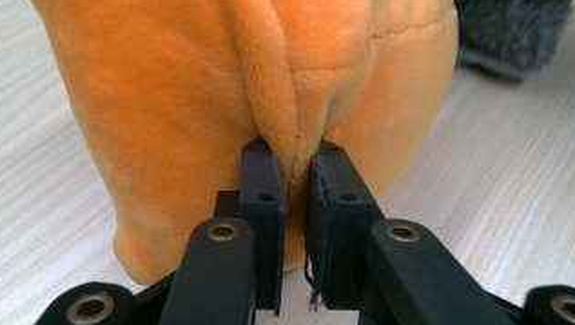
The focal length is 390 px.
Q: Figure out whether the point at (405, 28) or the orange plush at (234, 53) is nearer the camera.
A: the orange plush at (234, 53)
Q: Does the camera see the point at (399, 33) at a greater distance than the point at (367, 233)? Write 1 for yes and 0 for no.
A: 1
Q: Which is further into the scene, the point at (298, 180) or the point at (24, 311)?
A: I'd go with the point at (24, 311).
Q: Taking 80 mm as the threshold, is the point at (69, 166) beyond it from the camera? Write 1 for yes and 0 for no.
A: 1
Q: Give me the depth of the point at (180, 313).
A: The camera is 54 mm from the point at (180, 313).
